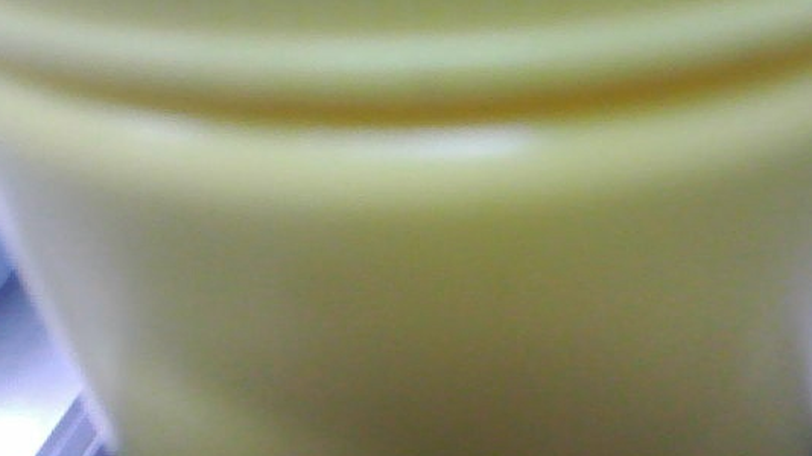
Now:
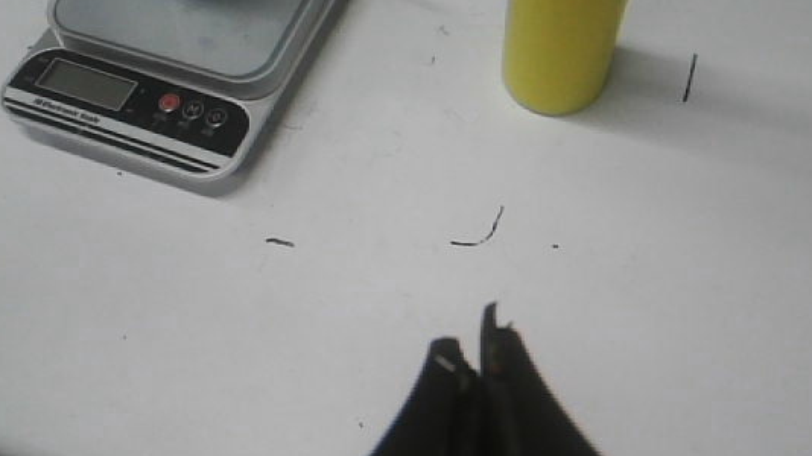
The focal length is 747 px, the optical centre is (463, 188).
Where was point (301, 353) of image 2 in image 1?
out of view
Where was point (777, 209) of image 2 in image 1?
out of view
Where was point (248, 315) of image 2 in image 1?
out of view
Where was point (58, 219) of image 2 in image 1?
out of view
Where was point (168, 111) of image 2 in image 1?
out of view
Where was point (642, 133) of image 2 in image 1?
out of view
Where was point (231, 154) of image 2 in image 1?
out of view
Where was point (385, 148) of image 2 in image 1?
out of view
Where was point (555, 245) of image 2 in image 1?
out of view
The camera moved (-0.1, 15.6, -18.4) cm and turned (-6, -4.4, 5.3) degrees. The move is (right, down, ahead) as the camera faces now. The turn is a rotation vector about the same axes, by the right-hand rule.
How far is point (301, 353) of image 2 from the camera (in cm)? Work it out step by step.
In image 1: out of view, so can't triangulate
Depth ≈ 37.2 cm
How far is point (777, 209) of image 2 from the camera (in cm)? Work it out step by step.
In image 1: out of view, so can't triangulate
Depth ≈ 41.5 cm
